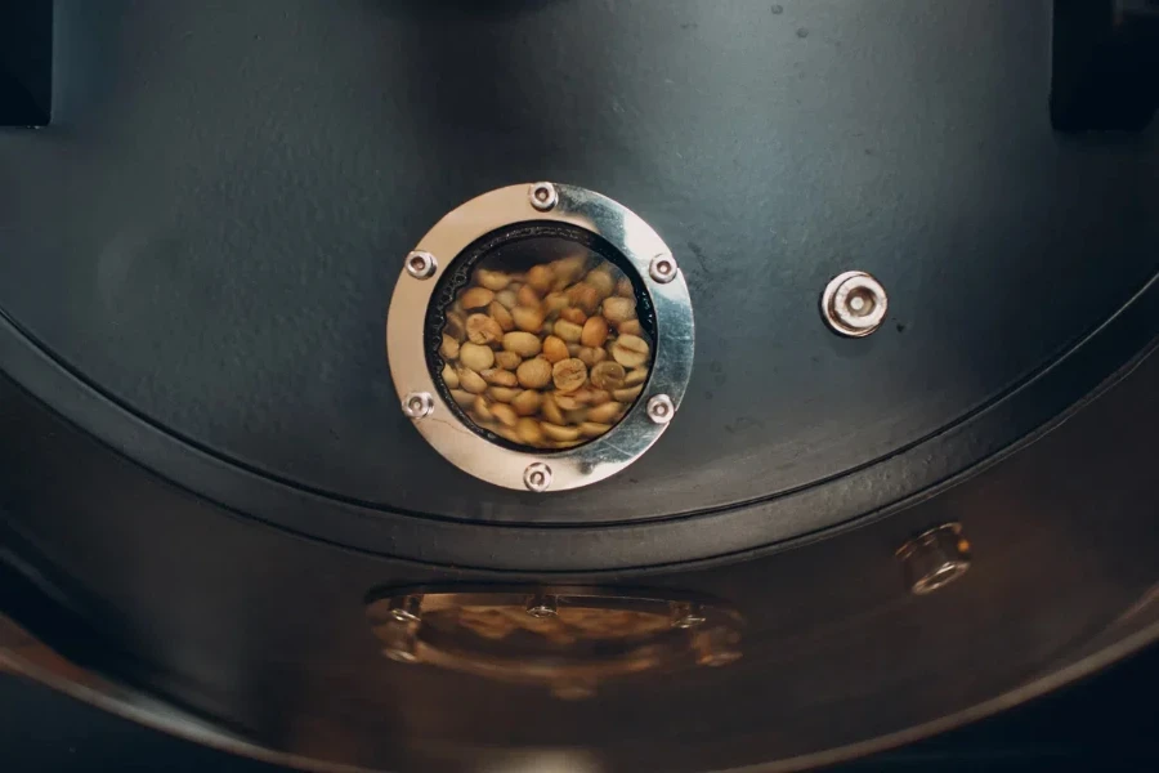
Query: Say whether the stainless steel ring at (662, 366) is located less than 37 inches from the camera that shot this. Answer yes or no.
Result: yes
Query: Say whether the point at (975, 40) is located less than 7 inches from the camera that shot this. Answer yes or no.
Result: no
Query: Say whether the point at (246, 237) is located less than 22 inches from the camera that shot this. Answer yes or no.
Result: yes
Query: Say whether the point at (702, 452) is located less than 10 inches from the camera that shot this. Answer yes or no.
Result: no
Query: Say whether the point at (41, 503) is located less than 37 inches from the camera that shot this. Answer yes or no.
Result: yes
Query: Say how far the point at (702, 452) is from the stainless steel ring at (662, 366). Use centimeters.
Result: 2.9
